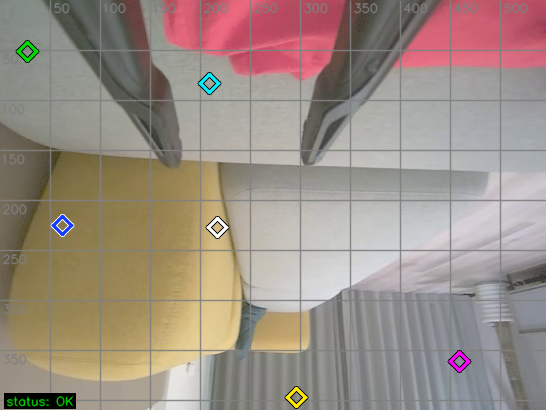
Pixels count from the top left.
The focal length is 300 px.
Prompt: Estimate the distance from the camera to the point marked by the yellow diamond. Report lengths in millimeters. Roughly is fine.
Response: Approx. 3344 millimetres.

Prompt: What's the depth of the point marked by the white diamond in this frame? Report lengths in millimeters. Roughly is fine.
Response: Approx. 678 millimetres.

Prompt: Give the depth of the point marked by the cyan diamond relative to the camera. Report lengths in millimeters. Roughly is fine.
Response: Approx. 283 millimetres.

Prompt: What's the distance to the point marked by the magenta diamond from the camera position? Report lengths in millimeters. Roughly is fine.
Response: Approx. 3580 millimetres.

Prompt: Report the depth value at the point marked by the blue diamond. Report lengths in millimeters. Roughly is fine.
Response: Approx. 472 millimetres.

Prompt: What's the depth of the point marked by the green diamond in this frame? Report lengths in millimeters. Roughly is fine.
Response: Approx. 248 millimetres.

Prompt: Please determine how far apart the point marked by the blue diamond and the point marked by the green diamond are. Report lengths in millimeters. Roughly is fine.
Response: Approx. 313 millimetres.

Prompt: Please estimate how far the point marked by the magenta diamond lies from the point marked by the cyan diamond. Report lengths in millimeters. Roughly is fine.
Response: Approx. 4349 millimetres.

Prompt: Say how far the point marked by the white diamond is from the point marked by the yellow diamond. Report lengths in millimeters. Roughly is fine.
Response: Approx. 3356 millimetres.

